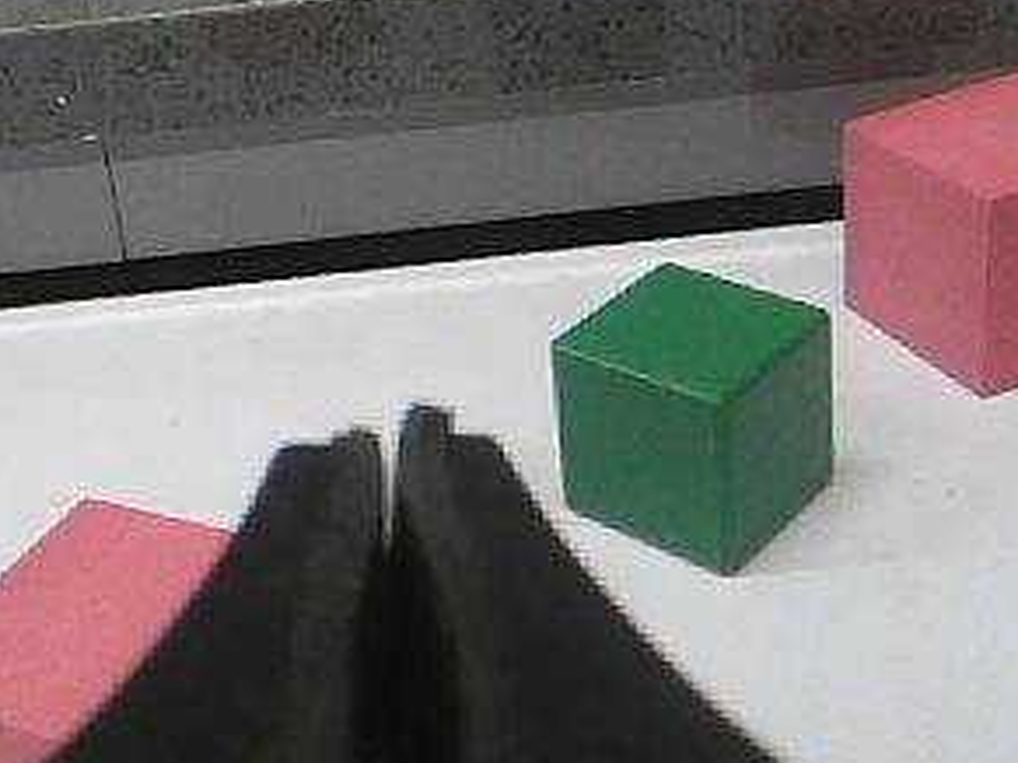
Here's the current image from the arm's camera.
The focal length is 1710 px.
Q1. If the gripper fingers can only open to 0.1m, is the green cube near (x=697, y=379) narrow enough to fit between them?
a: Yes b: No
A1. a

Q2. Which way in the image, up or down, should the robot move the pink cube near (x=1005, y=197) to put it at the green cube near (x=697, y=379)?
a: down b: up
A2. a

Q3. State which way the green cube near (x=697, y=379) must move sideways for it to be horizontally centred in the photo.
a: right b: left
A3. b

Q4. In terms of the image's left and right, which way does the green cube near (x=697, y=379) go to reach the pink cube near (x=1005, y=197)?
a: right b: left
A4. a

